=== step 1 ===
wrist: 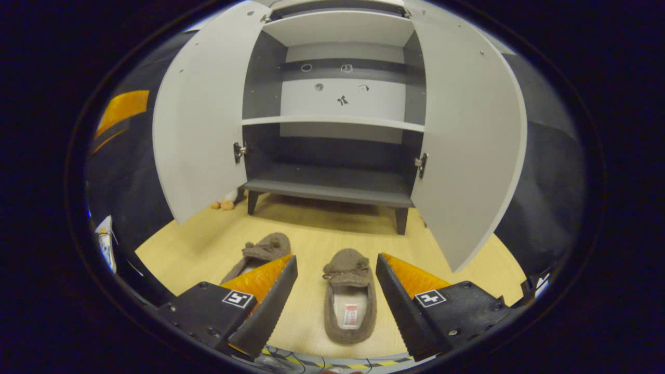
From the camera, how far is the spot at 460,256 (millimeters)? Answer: about 153 millimeters
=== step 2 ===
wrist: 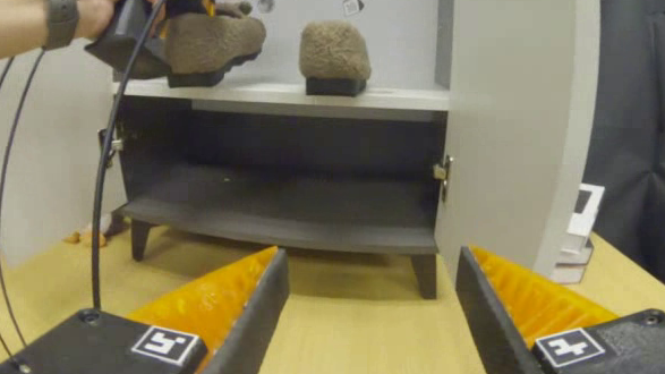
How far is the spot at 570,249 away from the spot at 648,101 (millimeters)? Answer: about 705 millimeters
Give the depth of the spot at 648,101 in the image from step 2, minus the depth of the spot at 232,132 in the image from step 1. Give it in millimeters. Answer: 391 millimeters
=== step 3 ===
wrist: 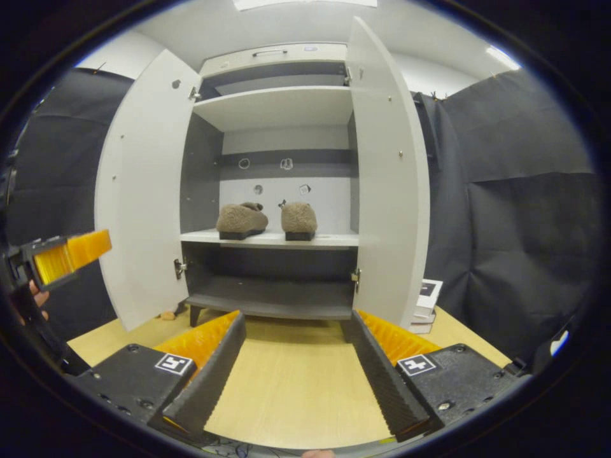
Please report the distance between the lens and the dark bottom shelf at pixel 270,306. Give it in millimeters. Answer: about 458 millimeters
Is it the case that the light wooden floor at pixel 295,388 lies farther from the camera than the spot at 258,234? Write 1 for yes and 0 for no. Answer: 0
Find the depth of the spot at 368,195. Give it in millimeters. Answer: about 362 millimeters
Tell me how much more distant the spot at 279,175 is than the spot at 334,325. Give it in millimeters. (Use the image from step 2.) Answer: about 209 millimeters
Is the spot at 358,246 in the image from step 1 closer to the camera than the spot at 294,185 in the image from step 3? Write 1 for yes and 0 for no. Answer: 1
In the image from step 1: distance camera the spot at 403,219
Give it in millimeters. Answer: about 396 millimeters
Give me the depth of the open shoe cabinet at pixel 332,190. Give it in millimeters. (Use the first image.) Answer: about 403 millimeters
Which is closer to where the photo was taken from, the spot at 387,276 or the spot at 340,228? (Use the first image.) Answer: the spot at 387,276
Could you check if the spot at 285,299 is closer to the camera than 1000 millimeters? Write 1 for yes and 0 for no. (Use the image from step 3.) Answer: 1
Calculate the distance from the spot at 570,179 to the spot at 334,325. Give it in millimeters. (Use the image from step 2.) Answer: about 369 millimeters
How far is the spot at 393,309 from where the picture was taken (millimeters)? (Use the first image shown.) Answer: about 80 millimeters
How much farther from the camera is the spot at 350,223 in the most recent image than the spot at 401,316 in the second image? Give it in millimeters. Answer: 242 millimeters
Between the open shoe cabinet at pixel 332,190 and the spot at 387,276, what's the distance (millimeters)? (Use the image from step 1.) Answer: about 308 millimeters
